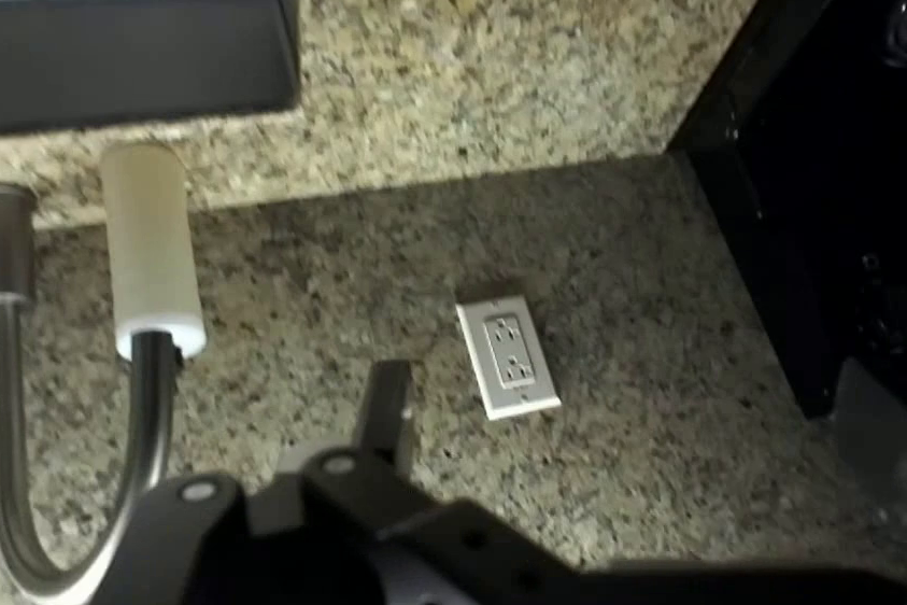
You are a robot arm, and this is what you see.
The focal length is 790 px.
Give me a length estimate for the white rectangular wall outlet.
=> About 0.114 m.
